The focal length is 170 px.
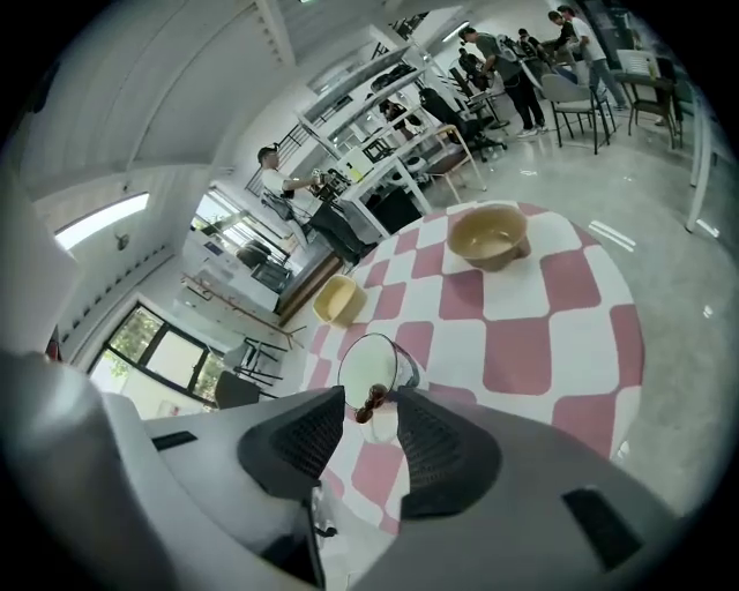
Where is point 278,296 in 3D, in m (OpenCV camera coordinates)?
(-1.825, -0.018, 3.220)

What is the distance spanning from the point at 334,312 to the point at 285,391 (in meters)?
1.84

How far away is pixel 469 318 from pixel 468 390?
3.44 inches

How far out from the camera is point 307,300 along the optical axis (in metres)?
2.67

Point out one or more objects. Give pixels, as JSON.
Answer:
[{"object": "glass cup", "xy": [372, 368]}, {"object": "spoon", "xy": [372, 401]}]

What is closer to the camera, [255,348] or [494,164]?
[494,164]

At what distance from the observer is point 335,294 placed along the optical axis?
47.5 centimetres

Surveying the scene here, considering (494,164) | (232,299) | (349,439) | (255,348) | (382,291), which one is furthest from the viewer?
(232,299)

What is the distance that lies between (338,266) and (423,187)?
1.62m

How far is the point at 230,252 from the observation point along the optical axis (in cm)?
324.6

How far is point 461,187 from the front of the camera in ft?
5.05

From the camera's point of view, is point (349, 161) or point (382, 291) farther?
point (349, 161)

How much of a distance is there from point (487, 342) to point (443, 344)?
0.05 m

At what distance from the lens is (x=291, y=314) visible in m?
2.77

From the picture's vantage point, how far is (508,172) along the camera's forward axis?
1178mm

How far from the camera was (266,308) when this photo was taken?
281.1 centimetres

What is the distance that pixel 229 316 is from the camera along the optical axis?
218.0 cm

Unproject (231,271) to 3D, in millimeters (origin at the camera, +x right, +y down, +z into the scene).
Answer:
(-2508, -454, 2632)
